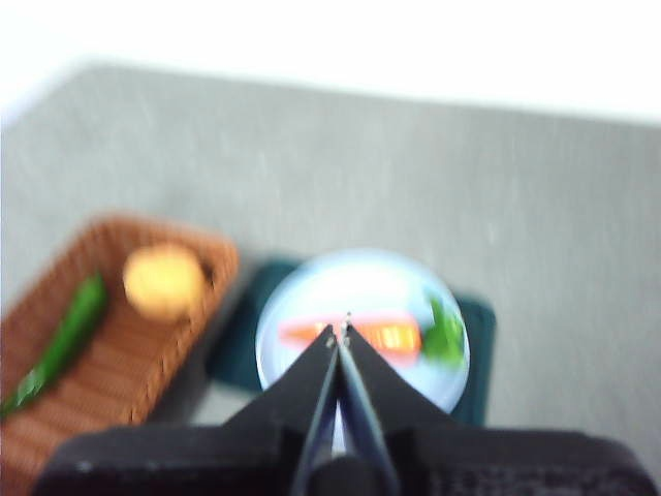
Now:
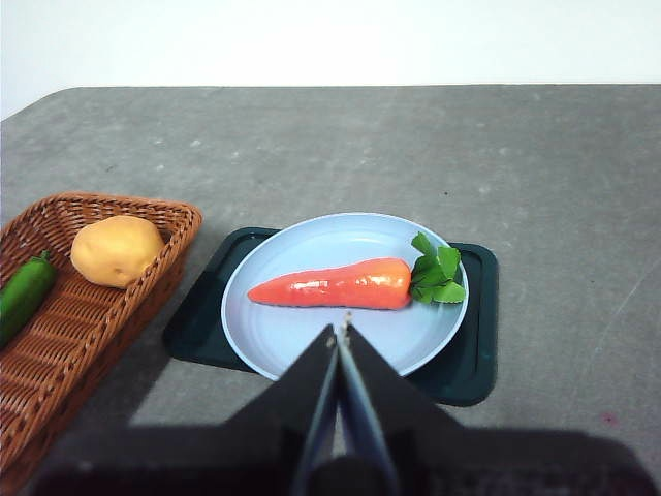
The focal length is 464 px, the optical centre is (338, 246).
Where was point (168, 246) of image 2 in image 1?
[211, 284]
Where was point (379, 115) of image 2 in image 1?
[401, 131]
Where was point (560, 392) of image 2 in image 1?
hidden
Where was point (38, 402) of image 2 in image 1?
hidden
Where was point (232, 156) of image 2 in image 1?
[260, 168]
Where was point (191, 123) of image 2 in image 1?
[220, 123]
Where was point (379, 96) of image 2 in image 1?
[402, 107]
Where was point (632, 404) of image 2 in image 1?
hidden
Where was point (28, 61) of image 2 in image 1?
[56, 36]
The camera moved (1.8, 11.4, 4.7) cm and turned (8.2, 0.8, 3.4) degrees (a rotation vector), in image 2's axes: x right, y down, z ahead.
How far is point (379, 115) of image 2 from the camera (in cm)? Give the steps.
Same point in image 1: (401, 131)
Lens distortion: small
Without the rotation = (401, 131) rotated by (-8.2, -0.8, -3.4) degrees = (388, 196)
Parallax in y = 196 - 115 = 81 px
Pixels from centre = 196 - 246 = -50 px
Depth = (focal length · move down - pixels from centre · move ahead) / parallax = (464 · 11.4 - (-50) · 4.7) / 81 = (5289.6 - (-235)) / 81 = 5524.6 / 81 = 68.2 cm
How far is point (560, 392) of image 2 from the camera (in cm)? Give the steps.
Same point in image 1: hidden, so can't triangulate
Estimated depth ≈ 32.2 cm
